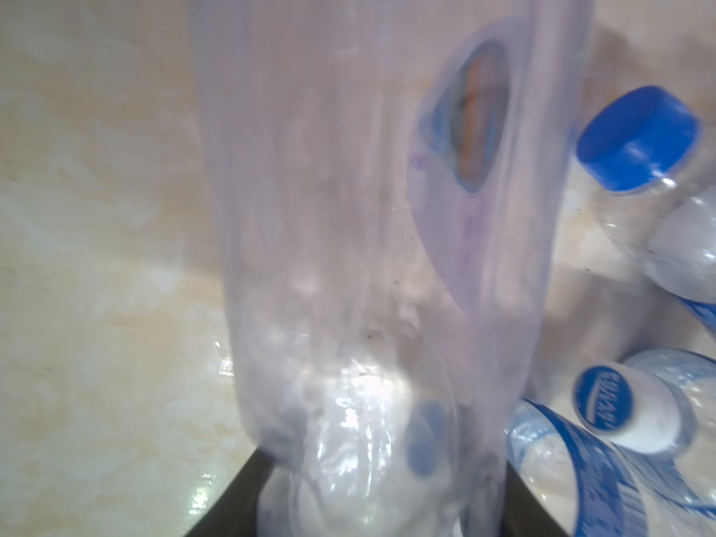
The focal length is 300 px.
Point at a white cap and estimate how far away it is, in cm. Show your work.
Position in the image: (625, 405)
Opposite edges: (615, 443), (640, 371)
Span in the image = sqrt((640 - 615)^2 + (443 - 371)^2) = 76 px
Physical span: about 2.9 cm
Distance = focal length * physical span / span in the image = 300 * 2.9 / 76 = 11.4 cm
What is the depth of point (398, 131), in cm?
11.6
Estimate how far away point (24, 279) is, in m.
0.110
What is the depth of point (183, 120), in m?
0.105
